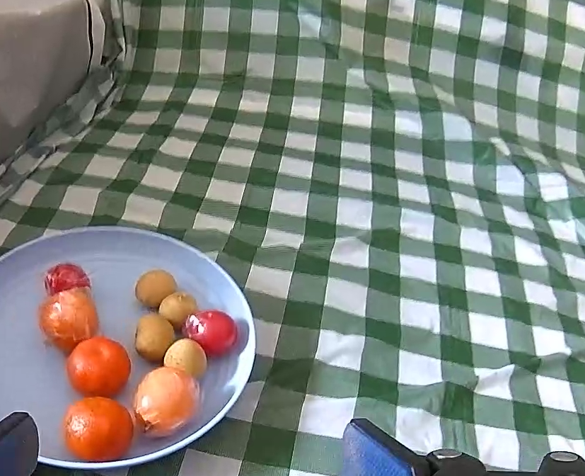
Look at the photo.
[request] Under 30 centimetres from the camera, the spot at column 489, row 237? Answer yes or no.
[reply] no
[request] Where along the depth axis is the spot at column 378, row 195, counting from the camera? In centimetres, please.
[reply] Close to 51.9 centimetres.
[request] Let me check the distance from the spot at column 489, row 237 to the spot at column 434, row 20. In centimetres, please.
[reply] ~29.7 centimetres
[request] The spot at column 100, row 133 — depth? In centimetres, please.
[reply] I'd estimate 53.6 centimetres.
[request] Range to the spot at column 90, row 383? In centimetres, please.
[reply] Around 27.7 centimetres.
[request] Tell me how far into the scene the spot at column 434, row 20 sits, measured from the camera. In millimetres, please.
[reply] Depth: 618 millimetres.
